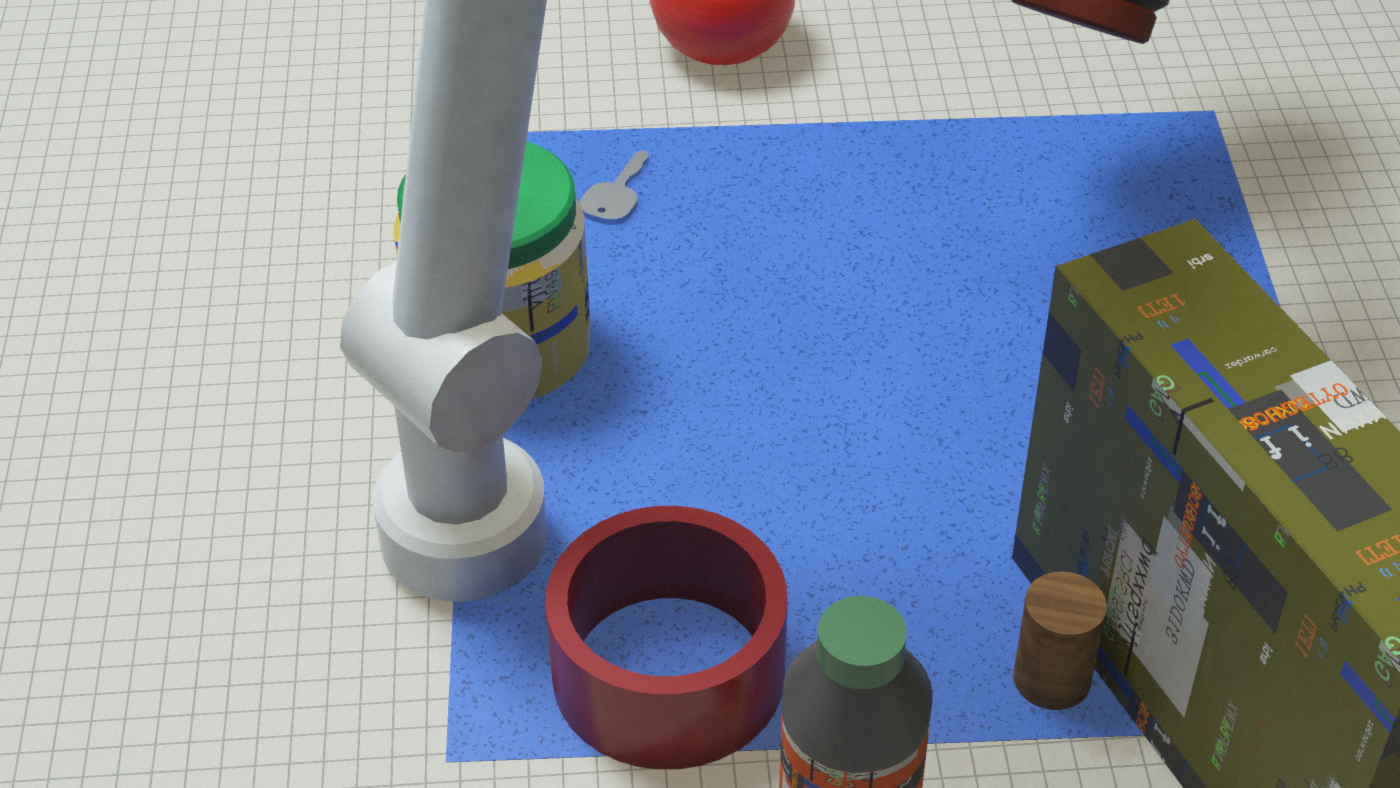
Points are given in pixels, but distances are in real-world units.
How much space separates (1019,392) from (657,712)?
25.9 cm

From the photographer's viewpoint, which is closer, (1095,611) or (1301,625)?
(1301,625)

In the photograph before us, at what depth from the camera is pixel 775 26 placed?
1.108 m

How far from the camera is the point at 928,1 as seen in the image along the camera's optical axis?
1178 millimetres

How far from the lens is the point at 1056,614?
82.0 centimetres

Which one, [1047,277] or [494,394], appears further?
[1047,277]

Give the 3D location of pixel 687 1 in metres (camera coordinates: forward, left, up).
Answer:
(1.094, 0.006, 0.198)

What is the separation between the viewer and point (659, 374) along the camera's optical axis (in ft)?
3.208

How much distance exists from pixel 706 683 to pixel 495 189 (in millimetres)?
196

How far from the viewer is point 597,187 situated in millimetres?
1064

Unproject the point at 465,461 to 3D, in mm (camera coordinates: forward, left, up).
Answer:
(845, 92, -26)

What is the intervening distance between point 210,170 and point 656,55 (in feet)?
0.788

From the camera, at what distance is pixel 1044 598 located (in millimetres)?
825

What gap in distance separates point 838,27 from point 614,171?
0.168 m

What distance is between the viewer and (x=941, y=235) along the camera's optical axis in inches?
41.07

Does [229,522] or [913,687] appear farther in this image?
[229,522]

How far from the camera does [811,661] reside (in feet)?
2.449
